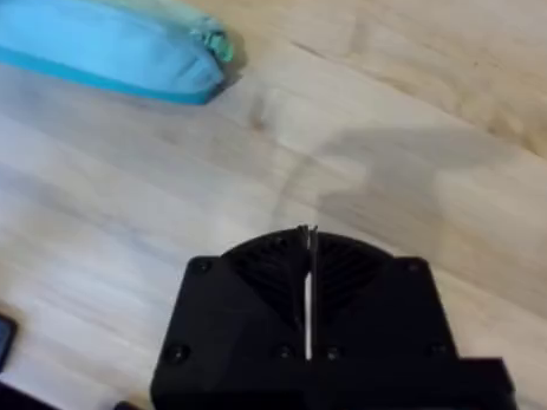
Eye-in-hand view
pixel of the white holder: no white holder in view
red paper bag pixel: not in frame
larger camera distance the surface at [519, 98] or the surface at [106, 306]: the surface at [106, 306]
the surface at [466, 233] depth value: 15.7 inches
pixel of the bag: [98, 47]
